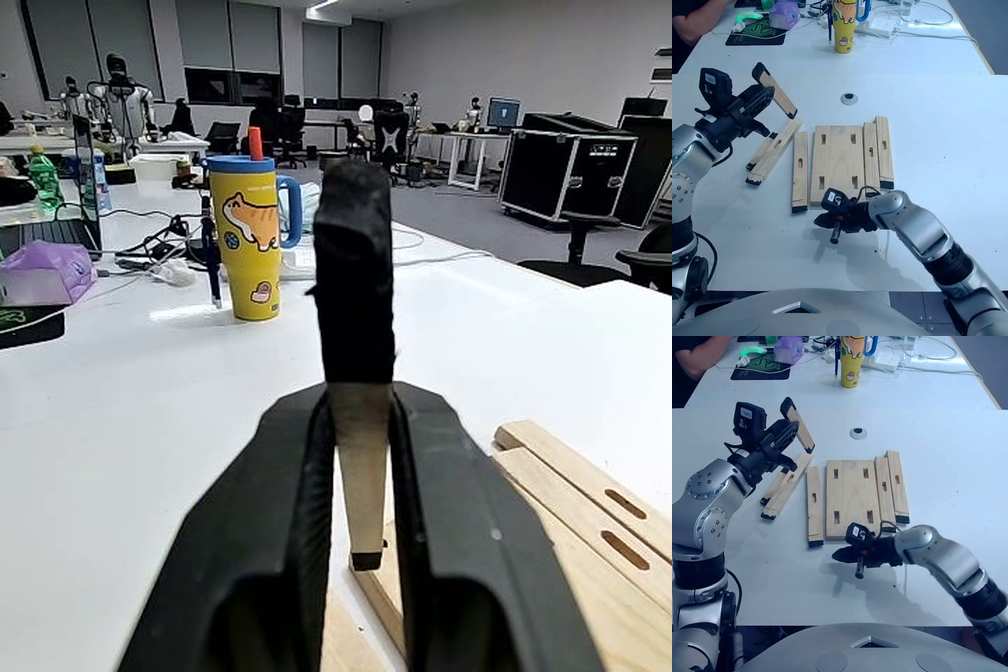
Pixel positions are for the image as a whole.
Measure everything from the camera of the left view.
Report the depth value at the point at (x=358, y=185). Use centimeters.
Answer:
7.0 centimeters.
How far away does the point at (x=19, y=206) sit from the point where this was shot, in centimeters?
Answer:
121.2 centimeters.
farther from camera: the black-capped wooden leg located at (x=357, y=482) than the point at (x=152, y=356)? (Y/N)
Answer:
N.
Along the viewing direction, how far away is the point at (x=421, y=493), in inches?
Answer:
2.3 inches.
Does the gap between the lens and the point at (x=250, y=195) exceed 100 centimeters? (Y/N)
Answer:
N.
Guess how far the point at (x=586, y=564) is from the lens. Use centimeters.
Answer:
24.8 centimeters.
